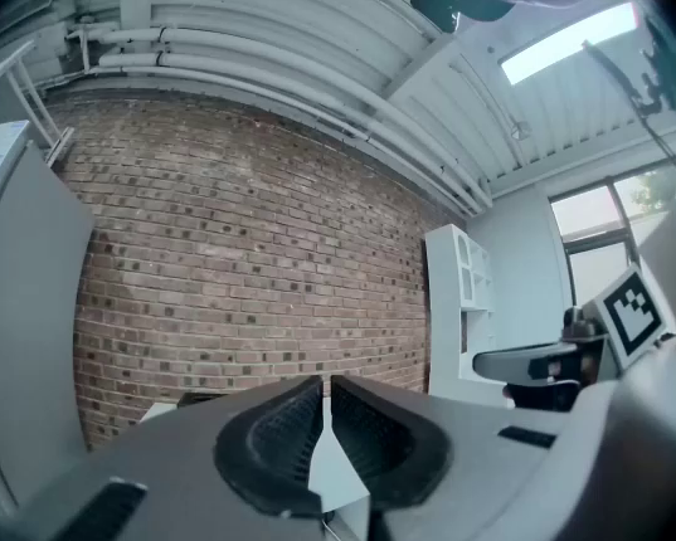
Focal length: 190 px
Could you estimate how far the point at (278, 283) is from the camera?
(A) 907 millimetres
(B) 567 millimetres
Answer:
A
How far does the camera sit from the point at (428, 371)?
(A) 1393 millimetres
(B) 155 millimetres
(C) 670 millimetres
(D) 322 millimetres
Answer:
A
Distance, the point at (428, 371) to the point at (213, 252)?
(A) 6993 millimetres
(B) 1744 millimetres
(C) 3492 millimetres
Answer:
B
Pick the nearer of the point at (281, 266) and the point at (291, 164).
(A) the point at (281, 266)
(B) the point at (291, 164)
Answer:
A
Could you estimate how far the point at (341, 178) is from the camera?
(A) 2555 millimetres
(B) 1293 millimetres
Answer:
B
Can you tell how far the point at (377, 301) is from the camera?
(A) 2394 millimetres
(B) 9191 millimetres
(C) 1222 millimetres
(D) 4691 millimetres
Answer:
C
